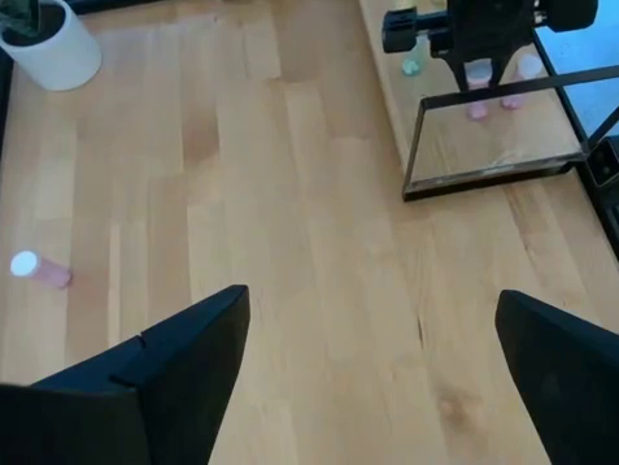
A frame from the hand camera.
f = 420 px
In the pointing direction, the distance still to close between the jaws and the pink bottle at (30,265) is 29 cm.
With respect to the fingers, the pink bottle at (30,265) is located on the left.
